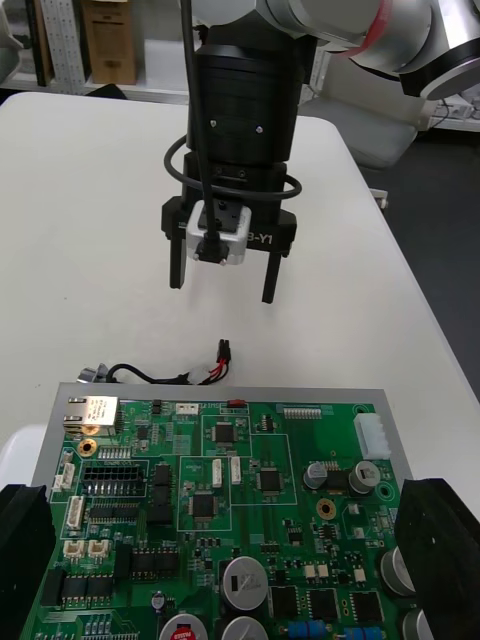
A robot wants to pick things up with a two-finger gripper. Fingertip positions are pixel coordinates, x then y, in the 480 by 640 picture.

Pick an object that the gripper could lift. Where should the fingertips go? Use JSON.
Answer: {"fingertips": [[334, 510], [342, 449]]}

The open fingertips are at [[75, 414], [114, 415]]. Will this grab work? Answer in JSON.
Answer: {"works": false, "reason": "too_narrow"}

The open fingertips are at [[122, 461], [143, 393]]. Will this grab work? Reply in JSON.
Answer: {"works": false, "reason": "slips"}

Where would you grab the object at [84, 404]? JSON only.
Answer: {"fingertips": [[88, 455], [98, 387]]}

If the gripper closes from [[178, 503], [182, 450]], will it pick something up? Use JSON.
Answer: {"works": false, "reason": "misses"}

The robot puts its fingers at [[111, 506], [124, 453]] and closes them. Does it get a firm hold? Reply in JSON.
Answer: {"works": true}

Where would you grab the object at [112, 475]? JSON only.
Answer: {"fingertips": [[105, 504], [117, 453]]}

